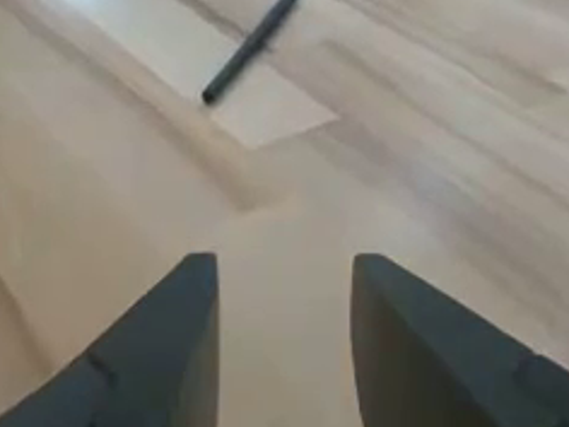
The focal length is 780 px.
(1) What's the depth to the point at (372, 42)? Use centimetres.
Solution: Approximately 33.1 centimetres.
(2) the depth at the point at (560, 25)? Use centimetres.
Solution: 36.6 centimetres, roughly.
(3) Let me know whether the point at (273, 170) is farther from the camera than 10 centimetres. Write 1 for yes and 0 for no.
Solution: 1
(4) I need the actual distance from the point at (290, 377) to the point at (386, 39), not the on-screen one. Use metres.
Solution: About 0.189 metres.
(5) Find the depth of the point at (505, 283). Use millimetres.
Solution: The point at (505, 283) sits about 226 millimetres away.
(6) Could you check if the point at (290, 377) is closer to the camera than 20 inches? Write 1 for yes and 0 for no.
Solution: 1
